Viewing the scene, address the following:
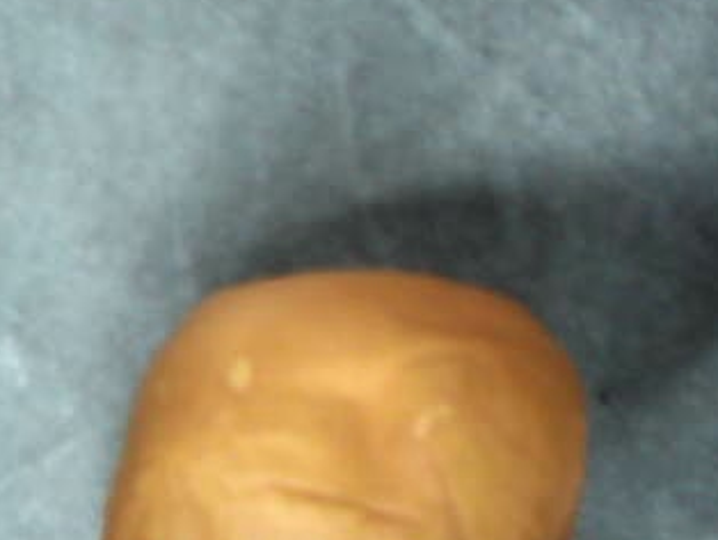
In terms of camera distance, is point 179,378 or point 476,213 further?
point 476,213

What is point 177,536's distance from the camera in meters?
0.09

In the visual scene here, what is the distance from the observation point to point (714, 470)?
13.5 cm

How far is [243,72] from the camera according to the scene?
0.13 metres

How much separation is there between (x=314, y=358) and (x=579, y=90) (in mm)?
51

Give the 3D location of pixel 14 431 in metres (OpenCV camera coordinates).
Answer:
(-0.050, 0.023, 0.146)

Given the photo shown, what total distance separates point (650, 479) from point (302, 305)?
0.200 feet

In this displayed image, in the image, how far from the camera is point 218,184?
13.3cm

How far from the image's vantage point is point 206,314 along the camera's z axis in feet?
0.35

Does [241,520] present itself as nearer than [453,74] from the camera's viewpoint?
Yes

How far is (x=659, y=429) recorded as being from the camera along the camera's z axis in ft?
0.44

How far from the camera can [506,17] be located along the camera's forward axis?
12.4 centimetres

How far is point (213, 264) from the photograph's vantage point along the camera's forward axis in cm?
13.6

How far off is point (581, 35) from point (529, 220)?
0.88 inches

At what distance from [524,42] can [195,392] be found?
0.06 metres

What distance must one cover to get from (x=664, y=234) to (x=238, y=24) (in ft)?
0.19

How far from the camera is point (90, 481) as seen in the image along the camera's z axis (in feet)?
0.48

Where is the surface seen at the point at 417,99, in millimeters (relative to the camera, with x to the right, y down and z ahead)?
(7, -21, 128)

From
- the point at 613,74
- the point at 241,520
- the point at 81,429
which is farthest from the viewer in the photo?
the point at 81,429

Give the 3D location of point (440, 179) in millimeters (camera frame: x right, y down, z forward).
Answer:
(10, -11, 130)

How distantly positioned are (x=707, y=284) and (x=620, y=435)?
0.88 inches

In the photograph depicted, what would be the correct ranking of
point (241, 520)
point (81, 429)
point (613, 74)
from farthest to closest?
point (81, 429)
point (613, 74)
point (241, 520)
